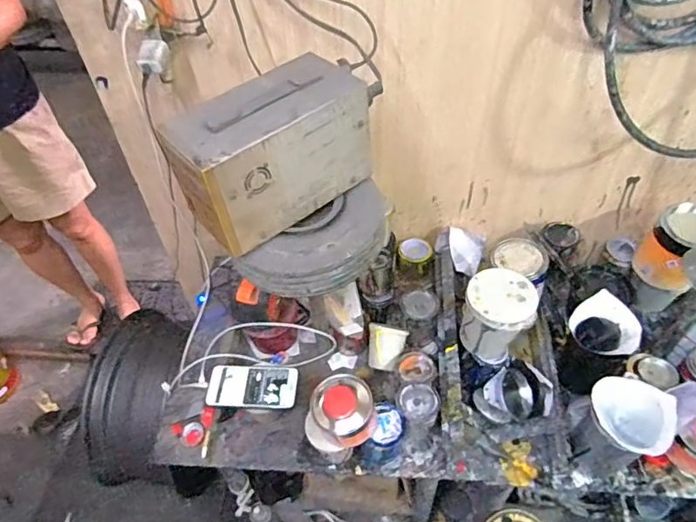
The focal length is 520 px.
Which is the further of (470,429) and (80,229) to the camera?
(80,229)

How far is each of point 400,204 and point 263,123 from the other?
53.1 cm

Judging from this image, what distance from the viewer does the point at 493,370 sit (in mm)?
926

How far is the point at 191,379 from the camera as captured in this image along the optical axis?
1027 millimetres

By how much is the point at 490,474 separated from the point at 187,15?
93.4cm

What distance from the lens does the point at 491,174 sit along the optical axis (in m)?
1.029

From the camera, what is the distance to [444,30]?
33.07 inches

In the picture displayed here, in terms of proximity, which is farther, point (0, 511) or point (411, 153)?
point (0, 511)

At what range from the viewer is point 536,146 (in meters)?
0.964

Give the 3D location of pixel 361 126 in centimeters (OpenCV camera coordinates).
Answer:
(1.9, -18.4, 71.5)

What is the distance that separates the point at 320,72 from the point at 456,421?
23.51 inches

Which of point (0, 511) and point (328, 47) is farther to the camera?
point (0, 511)

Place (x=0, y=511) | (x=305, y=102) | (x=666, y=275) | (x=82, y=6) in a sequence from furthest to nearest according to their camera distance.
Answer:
1. (x=0, y=511)
2. (x=666, y=275)
3. (x=82, y=6)
4. (x=305, y=102)

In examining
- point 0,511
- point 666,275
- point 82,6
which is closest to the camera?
point 82,6

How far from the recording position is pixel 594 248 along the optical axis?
1.103 metres

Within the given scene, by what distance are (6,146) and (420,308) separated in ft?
3.298

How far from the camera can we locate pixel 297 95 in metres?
0.659

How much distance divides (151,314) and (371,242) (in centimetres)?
87.4

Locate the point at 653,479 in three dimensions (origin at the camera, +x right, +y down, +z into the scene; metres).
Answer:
(0.525, 0.374, 0.879)

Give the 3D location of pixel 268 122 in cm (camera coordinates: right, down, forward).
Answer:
(-9.5, -16.6, 62.7)

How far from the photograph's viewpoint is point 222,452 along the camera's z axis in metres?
0.937

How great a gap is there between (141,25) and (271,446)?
737 mm

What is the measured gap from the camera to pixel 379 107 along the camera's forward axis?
3.088 feet
